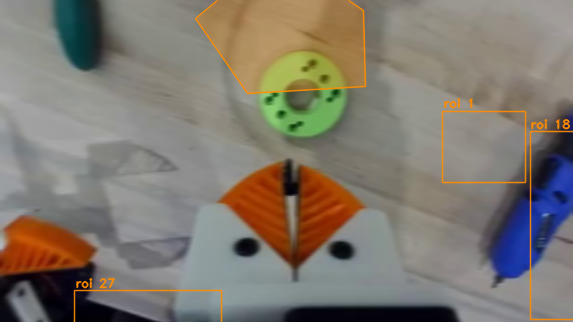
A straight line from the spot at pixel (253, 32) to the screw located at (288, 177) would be 23cm long.
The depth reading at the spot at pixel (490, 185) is 41cm.
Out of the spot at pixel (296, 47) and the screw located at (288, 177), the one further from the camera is the spot at pixel (296, 47).
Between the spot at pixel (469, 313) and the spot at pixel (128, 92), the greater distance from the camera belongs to the spot at pixel (469, 313).
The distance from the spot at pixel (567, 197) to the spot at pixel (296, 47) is 33cm.
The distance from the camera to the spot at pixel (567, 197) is 37cm.
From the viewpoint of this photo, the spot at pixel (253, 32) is 35cm away.
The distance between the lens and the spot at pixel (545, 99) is 37cm.
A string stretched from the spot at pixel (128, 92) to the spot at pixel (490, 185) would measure 43cm.
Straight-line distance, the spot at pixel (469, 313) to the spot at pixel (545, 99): 30cm.
